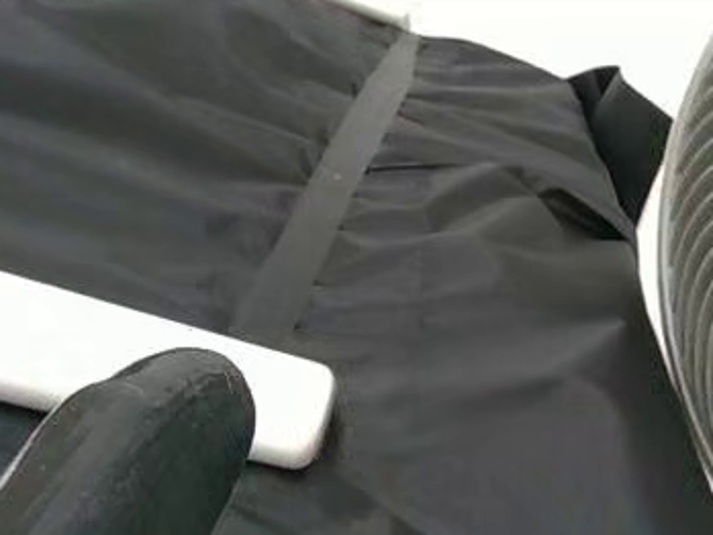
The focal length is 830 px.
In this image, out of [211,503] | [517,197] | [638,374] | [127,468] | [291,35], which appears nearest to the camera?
[127,468]

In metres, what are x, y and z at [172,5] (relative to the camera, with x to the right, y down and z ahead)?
(-0.094, -0.134, 0.429)

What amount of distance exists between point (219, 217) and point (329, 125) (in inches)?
4.62

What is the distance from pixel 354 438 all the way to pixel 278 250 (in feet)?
0.307

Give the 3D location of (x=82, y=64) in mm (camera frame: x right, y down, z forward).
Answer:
(-115, -86, 356)

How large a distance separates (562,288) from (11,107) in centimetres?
21.4

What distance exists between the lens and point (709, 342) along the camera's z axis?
0.931 ft

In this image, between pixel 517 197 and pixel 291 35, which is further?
pixel 291 35

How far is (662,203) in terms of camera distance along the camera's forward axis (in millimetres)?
323

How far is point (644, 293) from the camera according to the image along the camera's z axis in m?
0.342

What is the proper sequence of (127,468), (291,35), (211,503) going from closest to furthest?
(127,468) < (211,503) < (291,35)

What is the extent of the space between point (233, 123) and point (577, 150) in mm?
200

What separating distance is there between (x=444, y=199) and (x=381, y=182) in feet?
0.094

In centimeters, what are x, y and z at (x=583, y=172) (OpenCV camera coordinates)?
(11.9, -5.0, 42.7)

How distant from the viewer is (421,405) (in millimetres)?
232

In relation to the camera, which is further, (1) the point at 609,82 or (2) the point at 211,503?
(1) the point at 609,82

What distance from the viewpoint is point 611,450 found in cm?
22.9

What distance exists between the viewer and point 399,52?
548 millimetres

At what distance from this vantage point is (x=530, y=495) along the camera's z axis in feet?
0.686

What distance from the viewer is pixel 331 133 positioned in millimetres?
390

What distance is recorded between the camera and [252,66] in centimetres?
42.6

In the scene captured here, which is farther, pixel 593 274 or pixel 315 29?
pixel 315 29

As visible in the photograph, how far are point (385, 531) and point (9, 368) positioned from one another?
0.094m
